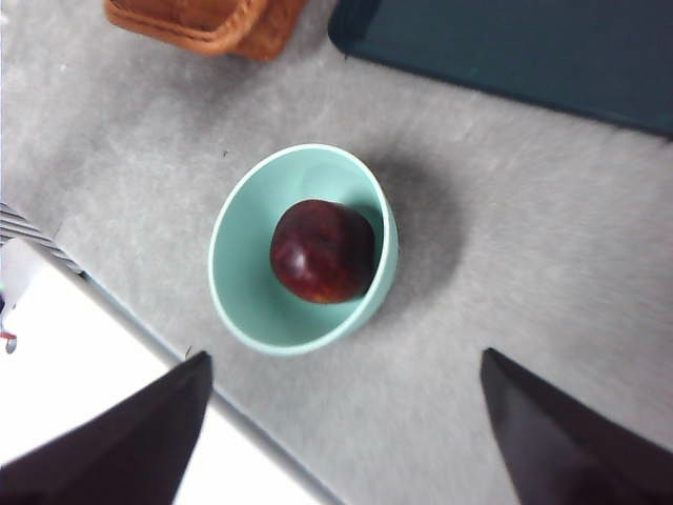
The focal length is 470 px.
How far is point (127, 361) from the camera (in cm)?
38.2
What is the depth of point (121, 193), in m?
0.436
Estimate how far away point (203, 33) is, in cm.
33.4
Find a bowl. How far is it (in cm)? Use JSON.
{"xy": [236, 290], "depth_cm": 28.8}
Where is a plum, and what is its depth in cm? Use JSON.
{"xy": [321, 250], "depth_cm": 25.2}
